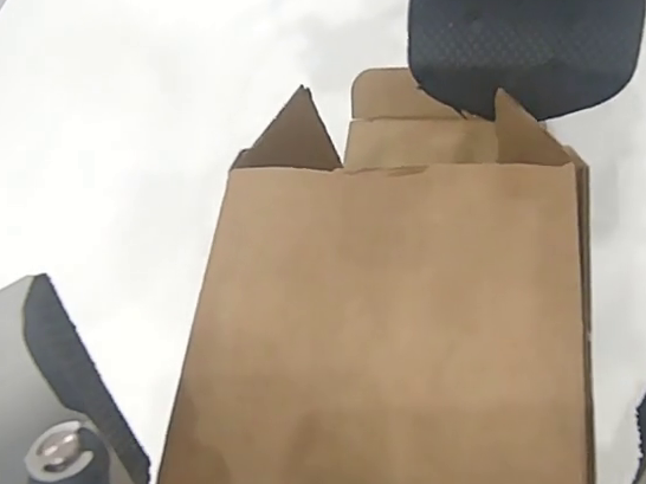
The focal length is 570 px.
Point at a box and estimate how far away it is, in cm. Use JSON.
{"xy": [389, 372], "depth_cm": 10.0}
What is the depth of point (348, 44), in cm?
25.9
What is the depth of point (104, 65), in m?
0.286
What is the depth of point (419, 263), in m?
0.112
